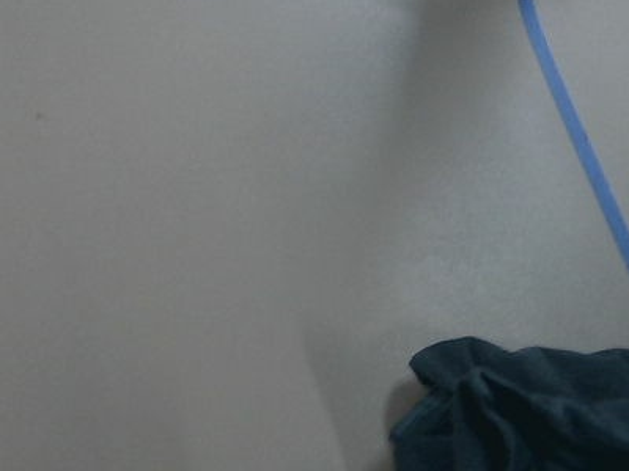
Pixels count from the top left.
estimated depth of the point at [376, 286]	13.6 inches
shallower of the point at [474, 18] and the point at [411, 173]	the point at [411, 173]
viewer distance to the point at [241, 328]	12.9 inches
